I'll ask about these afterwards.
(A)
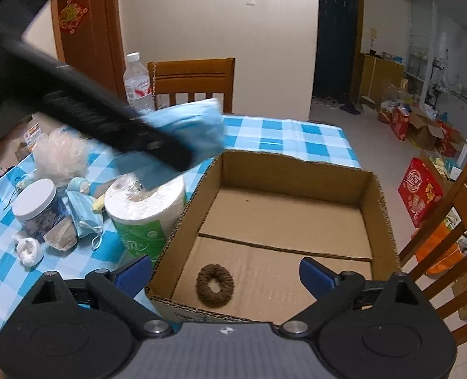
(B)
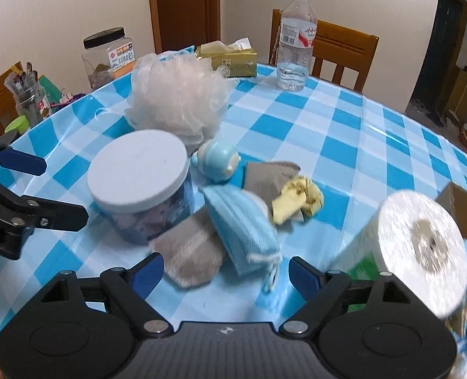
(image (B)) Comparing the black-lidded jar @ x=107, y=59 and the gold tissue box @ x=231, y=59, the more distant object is the gold tissue box.
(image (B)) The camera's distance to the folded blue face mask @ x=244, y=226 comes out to 18.3 cm.
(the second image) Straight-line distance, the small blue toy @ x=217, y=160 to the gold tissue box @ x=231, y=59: 32.6 cm.
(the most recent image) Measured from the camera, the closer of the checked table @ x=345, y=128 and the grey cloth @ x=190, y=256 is the grey cloth.
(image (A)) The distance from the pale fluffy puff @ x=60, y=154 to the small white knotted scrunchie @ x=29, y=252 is 20.8 cm.
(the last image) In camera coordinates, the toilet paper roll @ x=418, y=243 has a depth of 12.0 cm.
